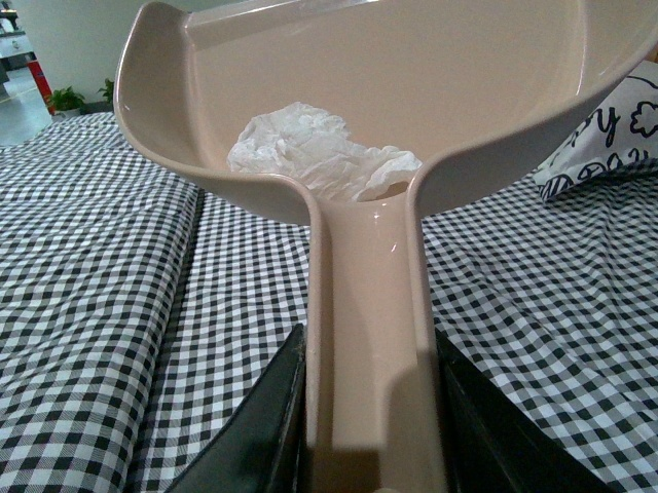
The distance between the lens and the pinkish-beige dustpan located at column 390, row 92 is 197 mm.
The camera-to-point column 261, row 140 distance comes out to 190 mm.
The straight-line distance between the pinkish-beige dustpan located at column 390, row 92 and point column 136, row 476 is 377 mm.
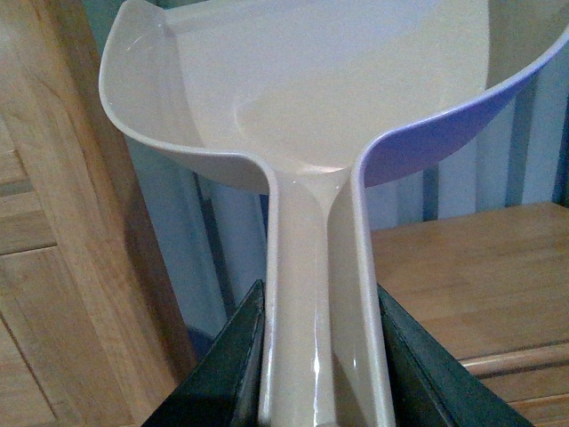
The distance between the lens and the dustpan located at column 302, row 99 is 200 mm.
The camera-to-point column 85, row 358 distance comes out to 343 mm.
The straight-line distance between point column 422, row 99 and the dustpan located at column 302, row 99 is 64 mm.
